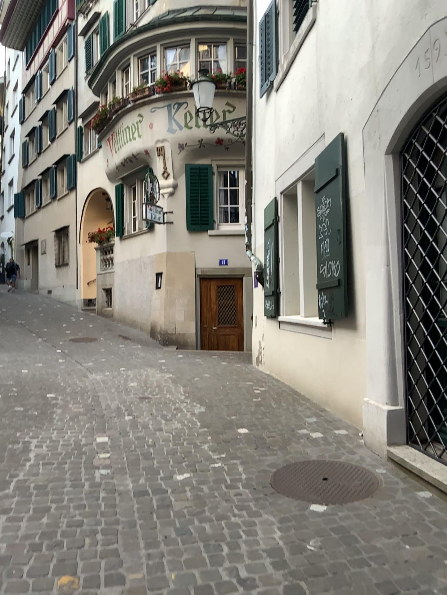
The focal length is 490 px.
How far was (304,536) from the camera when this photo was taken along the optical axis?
2561mm

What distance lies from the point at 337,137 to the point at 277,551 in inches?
139

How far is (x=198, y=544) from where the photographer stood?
8.18 feet

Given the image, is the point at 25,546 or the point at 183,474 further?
the point at 183,474

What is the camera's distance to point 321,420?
4.58m

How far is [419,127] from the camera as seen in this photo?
338 cm

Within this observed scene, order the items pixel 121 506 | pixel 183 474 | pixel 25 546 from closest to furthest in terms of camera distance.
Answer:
pixel 25 546
pixel 121 506
pixel 183 474

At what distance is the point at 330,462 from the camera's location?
11.7ft

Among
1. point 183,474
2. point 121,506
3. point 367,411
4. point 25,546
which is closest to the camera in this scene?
point 25,546

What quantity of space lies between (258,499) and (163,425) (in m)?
1.69

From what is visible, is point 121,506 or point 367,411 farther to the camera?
point 367,411

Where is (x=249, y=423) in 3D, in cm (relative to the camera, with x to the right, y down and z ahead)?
(25, 122, 457)

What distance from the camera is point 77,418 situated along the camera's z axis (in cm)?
470

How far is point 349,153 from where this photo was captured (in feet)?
14.0

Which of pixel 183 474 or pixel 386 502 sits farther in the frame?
pixel 183 474

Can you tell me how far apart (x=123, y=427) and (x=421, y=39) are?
377 cm

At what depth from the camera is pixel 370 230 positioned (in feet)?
12.9

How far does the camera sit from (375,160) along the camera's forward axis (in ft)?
12.5

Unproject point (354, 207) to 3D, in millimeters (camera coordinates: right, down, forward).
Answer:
(1125, -722, 4238)

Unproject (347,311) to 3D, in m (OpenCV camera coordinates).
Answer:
(1.21, 0.20, 4.80)

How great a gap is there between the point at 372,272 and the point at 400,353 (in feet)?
2.17

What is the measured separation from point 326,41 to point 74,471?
4.44 m

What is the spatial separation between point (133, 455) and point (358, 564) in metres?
1.98
